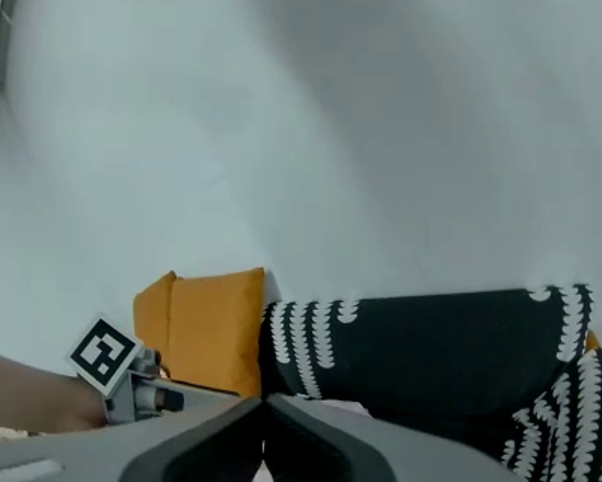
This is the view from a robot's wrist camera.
> How far does the camera sit from the spot at (411, 159)?
1: 15.7 inches 2: 7.9 inches
1
> How far away does the spot at (261, 127) sit from the point where this was shot?
1: 10.3 inches 2: 34.0 inches 3: 18.7 inches 4: 61.7 inches
3
> Find the distance between the spot at (215, 277) and the camera.
1: 15.8 inches 2: 9.5 inches 3: 26.5 inches
3
> Of the spot at (248, 310) and the spot at (374, 342), which one is farther from the camera?
1: the spot at (248, 310) 2: the spot at (374, 342)
1
> Is the camera more than 34 inches away from the spot at (380, 127)?
1: Yes 2: No
2
